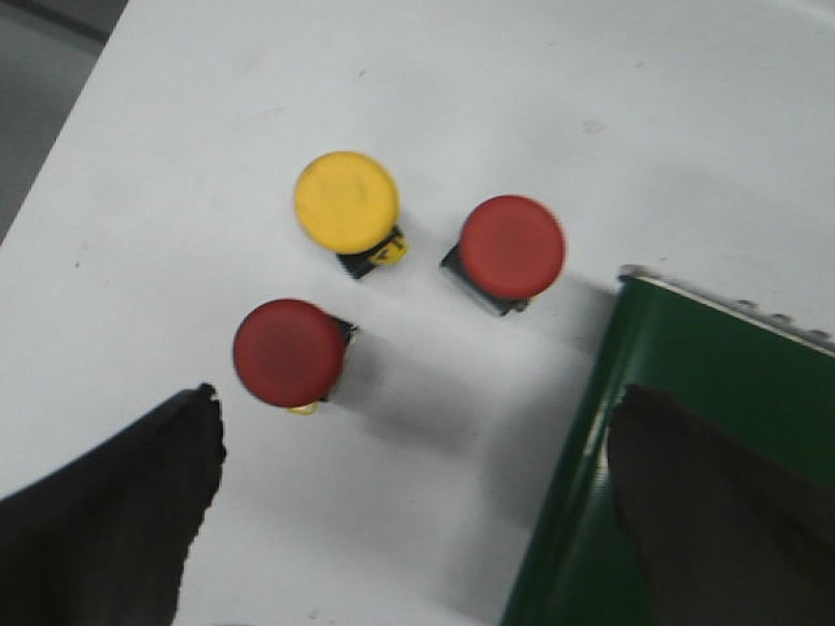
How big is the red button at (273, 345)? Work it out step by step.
Physical size: about 3.9 cm
Edge pixels: (239, 328), (338, 378)
Size in pixels = sqrt((338 - 239)^2 + (378 - 328)^2) = 111 px
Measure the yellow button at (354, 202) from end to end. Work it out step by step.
Physical size: about 3.7 cm
Edge pixels: (295, 202), (398, 202)
Size in pixels = 398 - 295 = 103 px
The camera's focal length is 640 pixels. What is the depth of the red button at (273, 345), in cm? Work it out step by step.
Distance from the camera = focal length * physical size / size in pixels = 640 * 3.9 / 111 = 22.5 cm
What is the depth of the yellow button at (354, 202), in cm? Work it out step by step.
Distance from the camera = focal length * physical size / size in pixels = 640 * 3.7 / 103 = 23.0 cm
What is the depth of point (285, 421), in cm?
29.4
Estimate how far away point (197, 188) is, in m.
0.306
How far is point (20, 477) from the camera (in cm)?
28.8
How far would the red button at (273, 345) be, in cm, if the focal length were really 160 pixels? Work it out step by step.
Distance from the camera = focal length * physical size / size in pixels = 160 * 3.9 / 111 = 5.6 cm
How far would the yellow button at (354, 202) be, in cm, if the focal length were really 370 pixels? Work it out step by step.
Distance from the camera = focal length * physical size / size in pixels = 370 * 3.7 / 103 = 13.3 cm
